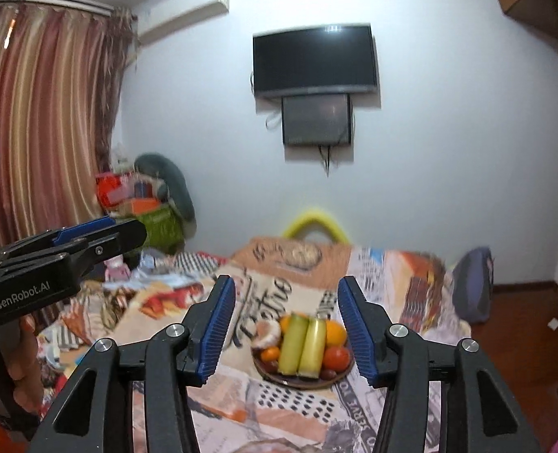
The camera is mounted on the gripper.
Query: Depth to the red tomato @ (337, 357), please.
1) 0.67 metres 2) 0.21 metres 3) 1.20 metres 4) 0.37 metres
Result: 4)
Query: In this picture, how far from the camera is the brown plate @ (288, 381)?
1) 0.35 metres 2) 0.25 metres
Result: 1)
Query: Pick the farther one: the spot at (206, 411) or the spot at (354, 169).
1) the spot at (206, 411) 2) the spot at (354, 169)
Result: 2)
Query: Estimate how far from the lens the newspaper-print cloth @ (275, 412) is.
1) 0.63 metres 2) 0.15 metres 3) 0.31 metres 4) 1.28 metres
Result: 3)
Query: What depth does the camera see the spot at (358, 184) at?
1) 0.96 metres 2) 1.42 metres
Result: 2)
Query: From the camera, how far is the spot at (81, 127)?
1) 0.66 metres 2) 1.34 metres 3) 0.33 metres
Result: 2)
